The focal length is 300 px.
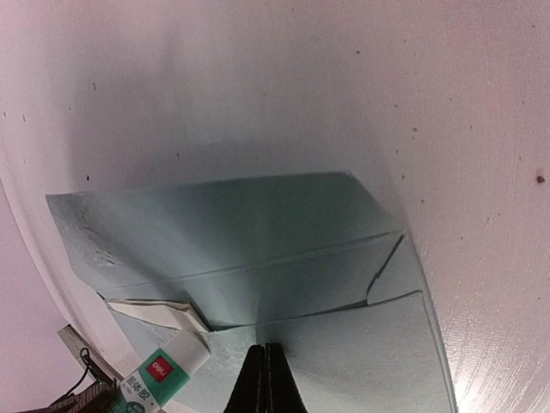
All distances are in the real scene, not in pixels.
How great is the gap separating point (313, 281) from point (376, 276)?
17 millimetres

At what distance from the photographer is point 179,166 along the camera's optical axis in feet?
0.267

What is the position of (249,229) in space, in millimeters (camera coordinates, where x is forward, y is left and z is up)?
(76, 5, -6)

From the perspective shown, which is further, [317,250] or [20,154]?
[20,154]

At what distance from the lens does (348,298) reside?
68 millimetres

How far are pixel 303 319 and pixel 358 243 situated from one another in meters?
0.033

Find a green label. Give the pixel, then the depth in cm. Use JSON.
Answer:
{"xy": [168, 369], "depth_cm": 10.6}

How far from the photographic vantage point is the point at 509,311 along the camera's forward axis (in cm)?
4.6

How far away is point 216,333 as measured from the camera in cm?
11.1

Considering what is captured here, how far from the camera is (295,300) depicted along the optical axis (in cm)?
7.8

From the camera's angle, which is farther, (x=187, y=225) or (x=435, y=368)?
(x=187, y=225)

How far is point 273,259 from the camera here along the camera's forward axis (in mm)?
76

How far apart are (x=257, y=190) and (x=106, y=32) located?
0.075 metres

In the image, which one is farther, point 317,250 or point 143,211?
point 143,211

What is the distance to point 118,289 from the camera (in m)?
0.161

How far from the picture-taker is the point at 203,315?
0.365 ft

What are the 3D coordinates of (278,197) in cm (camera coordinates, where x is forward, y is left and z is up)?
(6.7, -0.2, 0.2)

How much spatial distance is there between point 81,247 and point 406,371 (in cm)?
20.1
